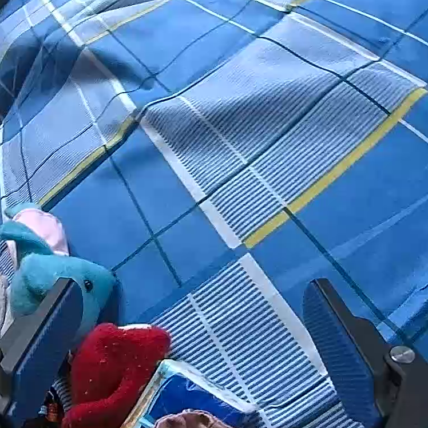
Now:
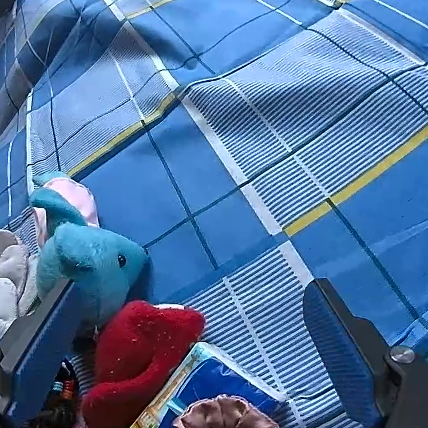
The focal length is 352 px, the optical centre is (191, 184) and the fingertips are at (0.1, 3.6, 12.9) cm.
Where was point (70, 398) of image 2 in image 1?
[54, 420]
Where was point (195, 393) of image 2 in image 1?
[164, 409]
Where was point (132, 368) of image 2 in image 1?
[104, 388]
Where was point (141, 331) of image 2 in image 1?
[109, 352]
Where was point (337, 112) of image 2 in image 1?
[290, 119]
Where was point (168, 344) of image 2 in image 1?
[135, 363]
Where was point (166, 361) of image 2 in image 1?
[136, 380]
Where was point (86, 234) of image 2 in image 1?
[52, 263]
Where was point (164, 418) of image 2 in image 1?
out of view
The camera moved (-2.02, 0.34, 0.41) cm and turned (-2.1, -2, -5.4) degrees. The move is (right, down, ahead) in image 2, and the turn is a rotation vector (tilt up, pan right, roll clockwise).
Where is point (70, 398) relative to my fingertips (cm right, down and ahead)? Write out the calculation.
Same point in image 1: (54, 420)
Lens distortion: too large to triangulate
Depth ≈ 18.7 cm
Right of the camera ≈ -7.9 cm
Down from the camera ≈ 13.8 cm
Offset = (right, down, depth) − fingertips = (-7.9, 13.8, 18.7) − (0.1, 3.6, 12.9) = (-8.0, 10.2, 5.8) cm
Between the fingers? no
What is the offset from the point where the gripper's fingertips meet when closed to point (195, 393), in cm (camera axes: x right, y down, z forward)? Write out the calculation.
Same point in image 1: (164, 409)
Lens distortion: too large to triangulate
Depth ≈ 14.8 cm
Right of the camera ≈ 0.2 cm
Down from the camera ≈ 10.1 cm
Offset = (right, down, depth) − fingertips = (0.2, 10.1, 14.8) − (0.1, 3.6, 12.9) = (0.1, 6.5, 1.9) cm
Between the fingers? no
